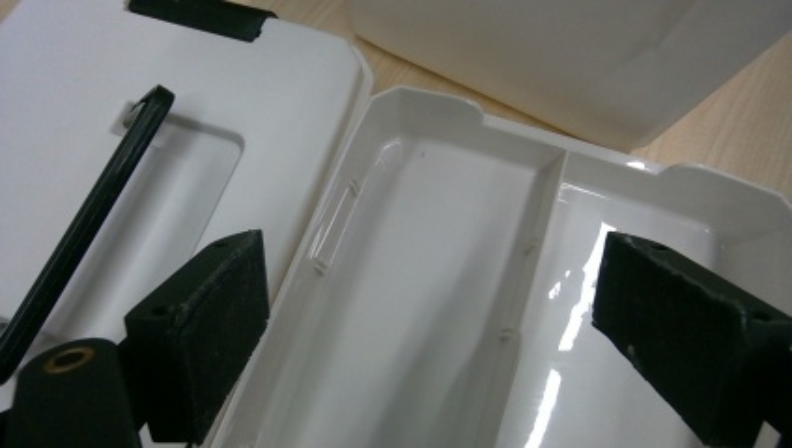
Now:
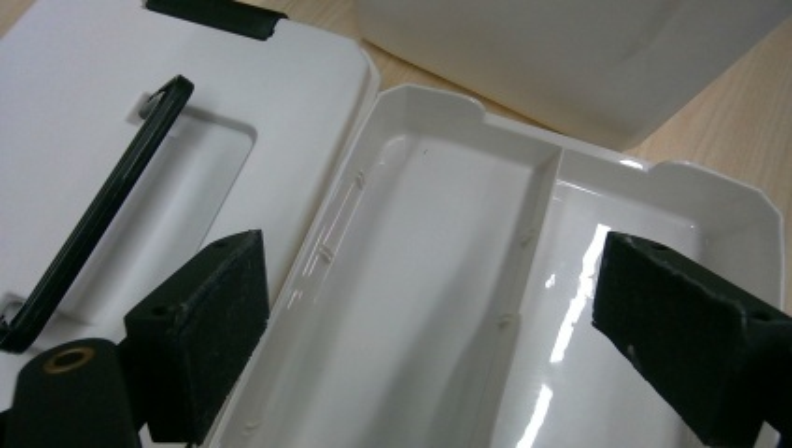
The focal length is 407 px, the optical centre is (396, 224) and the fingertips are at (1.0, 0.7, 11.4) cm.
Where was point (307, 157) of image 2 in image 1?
[297, 165]
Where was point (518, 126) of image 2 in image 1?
[519, 128]
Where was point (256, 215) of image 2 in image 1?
[247, 226]
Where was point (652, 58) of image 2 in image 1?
[663, 58]
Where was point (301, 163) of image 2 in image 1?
[291, 171]
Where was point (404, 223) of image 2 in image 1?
[401, 229]
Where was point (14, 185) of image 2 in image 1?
out of view
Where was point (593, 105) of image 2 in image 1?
[599, 105]
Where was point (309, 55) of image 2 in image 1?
[297, 56]
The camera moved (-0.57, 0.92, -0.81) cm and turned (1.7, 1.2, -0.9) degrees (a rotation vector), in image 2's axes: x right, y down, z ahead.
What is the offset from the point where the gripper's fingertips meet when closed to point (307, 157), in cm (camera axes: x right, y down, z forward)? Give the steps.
Same point in image 1: (297, 165)
Lens distortion: small
Corrected for the turn = (297, 165) rotated by (-1.7, -1.2, 0.9) degrees = (289, 175)
Disparity in x = 289 - 307 = -18 px
Pixels from centre = 289 - 396 = -107 px
Depth = (focal length * move right - pixels from centre * move ahead) / disparity = (407 * (-0.57) - (-107) * (-0.81)) / (-18) = (-231.99 - 86.67) / (-18) = -318.66 / (-18) = 17.7 cm
Right of the camera = (x - centre x) * depth / focal length = (307 - 396) * 17.7 / 407 = -3.9 cm
Down from the camera = (y - centre y) * depth / focal length = (157 - 224) * 17.7 / 407 = -2.9 cm
Offset = (right, down, depth) - fingertips = (-3.9, -2.9, 17.7) - (1.0, 0.7, 11.4) = (-4.9, -3.6, 6.3) cm
Between the fingers? no
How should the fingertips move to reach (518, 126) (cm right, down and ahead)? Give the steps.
Same point in image 1: (519, 128)
Lens distortion: small
Corrected for the turn = (519, 128) rotated by (-1.7, -1.2, 0.9) degrees = (510, 143)
Disparity in y = 143 - 126 = 17 px
Pixels from centre = 143 - 224 = -81 px
Depth = (focal length * move down - pixels from centre * move ahead) / disparity = (407 * 0.92 - (-81) * (-0.81)) / 17 = (374.44 - 65.61) / 17 = 308.83 / 17 = 18.2 cm
Right of the camera = (x - centre x) * depth / focal length = (518 - 396) * 18.2 / 407 = 5.5 cm
Down from the camera = (y - centre y) * depth / focal length = (126 - 224) * 18.2 / 407 = -4.4 cm
Offset = (right, down, depth) - fingertips = (5.5, -4.4, 18.2) - (1.0, 0.7, 11.4) = (4.5, -5.1, 6.8) cm
Between the fingers? no
